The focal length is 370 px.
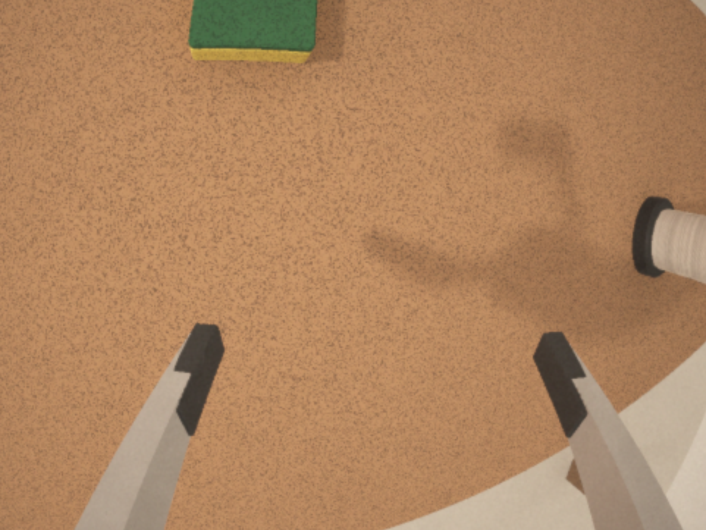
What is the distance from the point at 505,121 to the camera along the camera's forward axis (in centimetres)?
23.3

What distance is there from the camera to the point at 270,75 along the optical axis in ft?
0.595

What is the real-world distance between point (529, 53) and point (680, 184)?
0.312 meters

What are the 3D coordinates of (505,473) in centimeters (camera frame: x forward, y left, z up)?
(32.3, -16.0, -21.7)

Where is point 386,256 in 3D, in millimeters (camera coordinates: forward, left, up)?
(226, -21, 5)

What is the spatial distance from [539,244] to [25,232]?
1.152 feet

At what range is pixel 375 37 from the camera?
194mm

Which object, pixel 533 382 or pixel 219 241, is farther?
pixel 533 382

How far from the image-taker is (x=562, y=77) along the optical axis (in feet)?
0.797

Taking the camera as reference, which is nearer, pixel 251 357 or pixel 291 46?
pixel 291 46

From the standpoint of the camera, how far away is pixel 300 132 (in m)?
0.194

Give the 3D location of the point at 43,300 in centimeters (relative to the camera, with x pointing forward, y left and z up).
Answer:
(16.4, 18.1, -2.1)

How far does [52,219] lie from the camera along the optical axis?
158 mm

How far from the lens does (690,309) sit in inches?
16.45

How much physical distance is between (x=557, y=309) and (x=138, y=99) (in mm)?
343

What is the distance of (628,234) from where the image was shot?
1.012ft

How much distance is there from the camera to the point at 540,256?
268mm

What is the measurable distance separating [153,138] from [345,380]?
0.187 m

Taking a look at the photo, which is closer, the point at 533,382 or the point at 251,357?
the point at 251,357

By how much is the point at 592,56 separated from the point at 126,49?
1.186ft

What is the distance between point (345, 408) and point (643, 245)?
330mm
